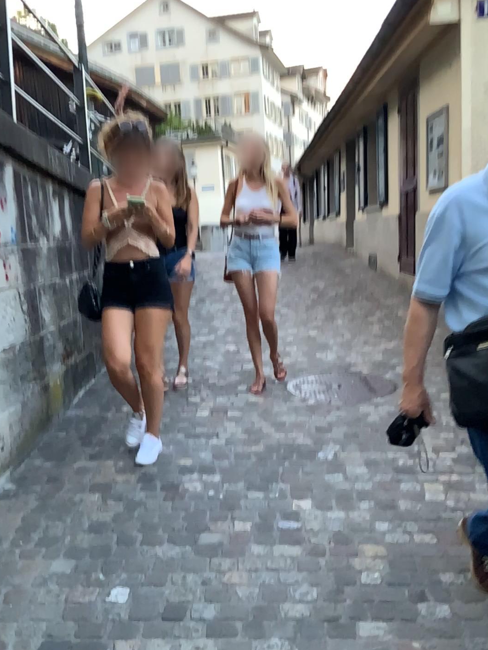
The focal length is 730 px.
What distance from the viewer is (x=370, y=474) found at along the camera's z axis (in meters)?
3.47

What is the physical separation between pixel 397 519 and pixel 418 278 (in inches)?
51.2

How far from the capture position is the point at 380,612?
2.33m

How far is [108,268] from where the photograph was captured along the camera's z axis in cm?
356

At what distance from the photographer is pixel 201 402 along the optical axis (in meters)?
4.70

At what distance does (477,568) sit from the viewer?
7.81 ft

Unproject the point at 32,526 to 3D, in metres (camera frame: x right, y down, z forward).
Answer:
(-0.87, 0.83, 2.98)

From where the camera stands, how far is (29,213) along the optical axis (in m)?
4.06

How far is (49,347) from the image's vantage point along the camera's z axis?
4.36 m

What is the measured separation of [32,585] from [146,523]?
60cm

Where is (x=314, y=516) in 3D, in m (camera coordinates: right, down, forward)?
(0.30, 0.80, 3.04)

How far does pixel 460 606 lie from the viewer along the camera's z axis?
2.35 m

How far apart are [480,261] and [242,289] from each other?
298cm

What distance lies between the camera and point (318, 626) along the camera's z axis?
225 centimetres

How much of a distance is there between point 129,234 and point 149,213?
16cm

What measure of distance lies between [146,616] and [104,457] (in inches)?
60.1

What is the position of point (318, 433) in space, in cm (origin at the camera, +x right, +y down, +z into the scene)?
(41, 61, 408)
